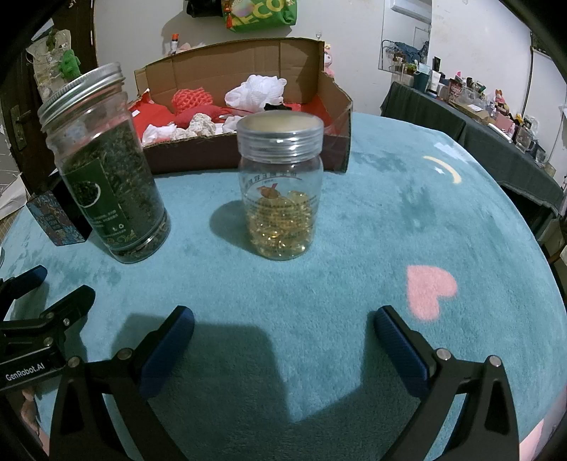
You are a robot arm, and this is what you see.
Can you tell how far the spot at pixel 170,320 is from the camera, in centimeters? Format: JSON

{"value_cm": 8.7}

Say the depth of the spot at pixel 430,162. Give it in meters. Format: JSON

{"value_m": 0.233}

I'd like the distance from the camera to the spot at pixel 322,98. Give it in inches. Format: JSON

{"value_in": 11.0}

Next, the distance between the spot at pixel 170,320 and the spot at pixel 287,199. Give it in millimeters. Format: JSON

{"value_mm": 80}

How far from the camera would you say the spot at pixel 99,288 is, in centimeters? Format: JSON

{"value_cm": 11.4}

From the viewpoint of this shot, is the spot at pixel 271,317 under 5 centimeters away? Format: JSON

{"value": false}

